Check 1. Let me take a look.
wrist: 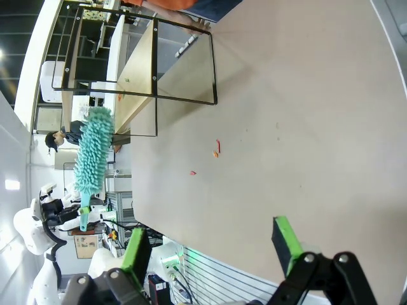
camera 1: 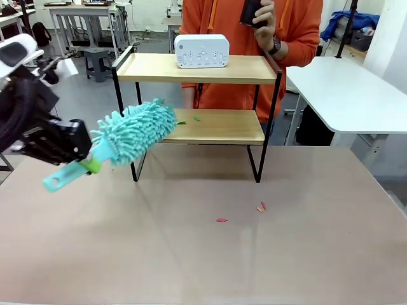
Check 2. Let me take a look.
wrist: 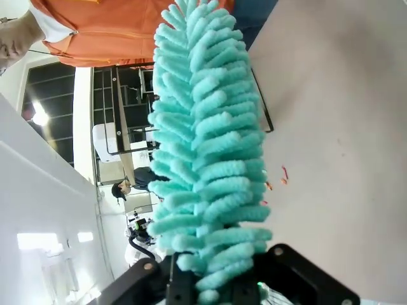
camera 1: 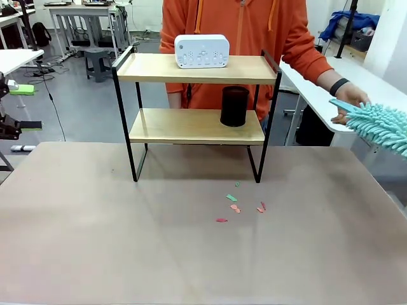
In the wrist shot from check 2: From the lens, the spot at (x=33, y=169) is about 262.2 centimeters away.
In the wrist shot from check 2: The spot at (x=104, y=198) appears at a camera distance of 591.0 centimeters.
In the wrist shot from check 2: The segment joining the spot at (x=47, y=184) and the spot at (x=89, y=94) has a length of 354.3 centimeters.
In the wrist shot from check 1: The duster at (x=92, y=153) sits 63.8 centimeters from the camera.
